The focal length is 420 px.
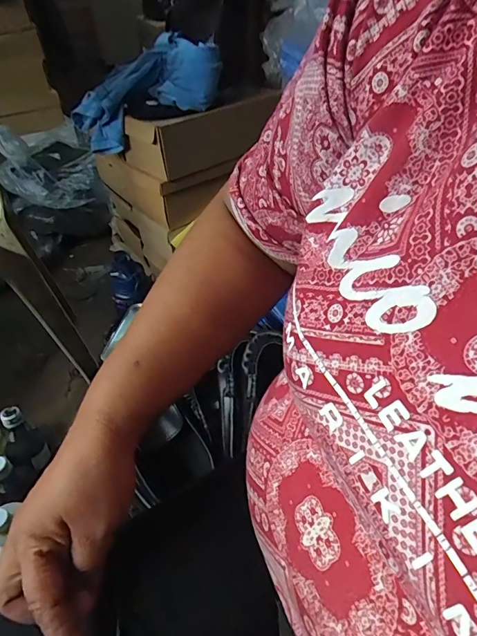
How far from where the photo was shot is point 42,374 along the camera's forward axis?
105.4cm

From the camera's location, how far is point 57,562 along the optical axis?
249 millimetres

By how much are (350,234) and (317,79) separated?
0.304ft

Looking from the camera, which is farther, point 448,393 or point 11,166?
point 11,166

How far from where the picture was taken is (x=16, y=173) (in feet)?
4.279

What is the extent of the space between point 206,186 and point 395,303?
82.5 cm

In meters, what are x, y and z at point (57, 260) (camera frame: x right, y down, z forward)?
(-0.603, -0.193, 1.409)

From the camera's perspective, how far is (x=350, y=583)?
0.591 ft

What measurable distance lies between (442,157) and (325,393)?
99 millimetres

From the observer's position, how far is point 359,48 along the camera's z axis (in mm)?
184

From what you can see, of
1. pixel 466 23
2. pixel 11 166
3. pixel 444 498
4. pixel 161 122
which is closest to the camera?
pixel 444 498

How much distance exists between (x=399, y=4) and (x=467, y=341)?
0.139 m

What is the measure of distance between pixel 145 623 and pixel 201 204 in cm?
79.4

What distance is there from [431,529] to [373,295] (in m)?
0.081

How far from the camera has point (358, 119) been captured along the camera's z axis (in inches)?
7.76

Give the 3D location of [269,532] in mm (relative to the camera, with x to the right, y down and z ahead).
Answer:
(17, 115, 226)

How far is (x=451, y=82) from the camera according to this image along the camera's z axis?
0.147 m

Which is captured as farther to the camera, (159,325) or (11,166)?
(11,166)

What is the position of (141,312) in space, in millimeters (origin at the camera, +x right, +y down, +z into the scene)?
(-73, -4, 315)

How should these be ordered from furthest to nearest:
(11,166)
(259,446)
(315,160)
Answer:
(11,166) → (259,446) → (315,160)

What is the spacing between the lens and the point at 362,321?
162 millimetres

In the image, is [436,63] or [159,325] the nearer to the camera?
[436,63]

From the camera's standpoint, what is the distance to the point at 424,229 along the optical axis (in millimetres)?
147
